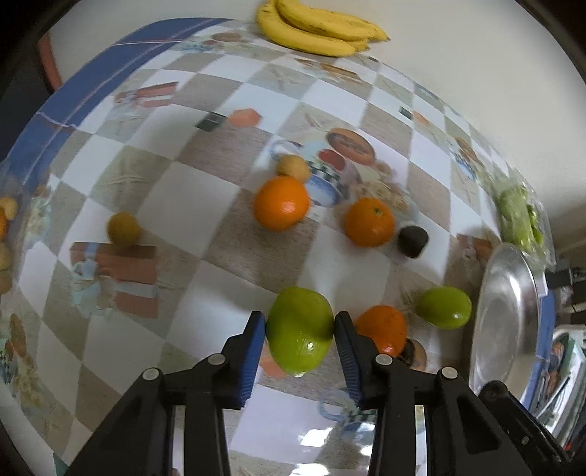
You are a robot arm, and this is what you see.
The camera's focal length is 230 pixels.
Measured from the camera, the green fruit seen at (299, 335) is 4.4 inches away.
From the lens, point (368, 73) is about 9.8 inches away.
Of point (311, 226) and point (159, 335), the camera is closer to point (159, 335).
